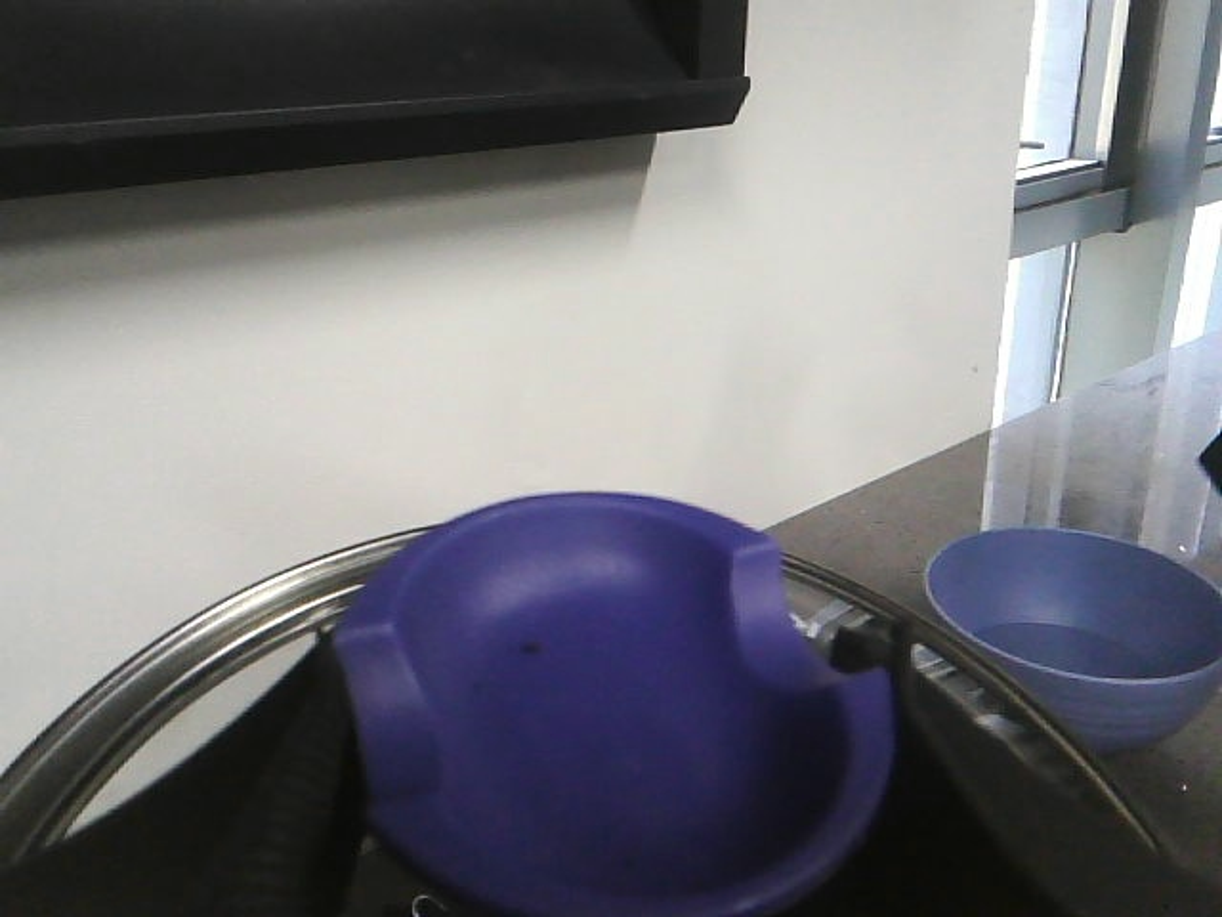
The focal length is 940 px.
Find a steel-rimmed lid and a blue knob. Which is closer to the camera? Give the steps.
Steel-rimmed lid: pixel (174, 660), depth ≈ 15.9 cm
Blue knob: pixel (613, 700), depth ≈ 11.0 cm
Comparison: 11.0 < 15.9
Answer: blue knob
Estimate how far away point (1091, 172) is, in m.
1.349
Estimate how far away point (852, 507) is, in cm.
71.9
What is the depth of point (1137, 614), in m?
0.543
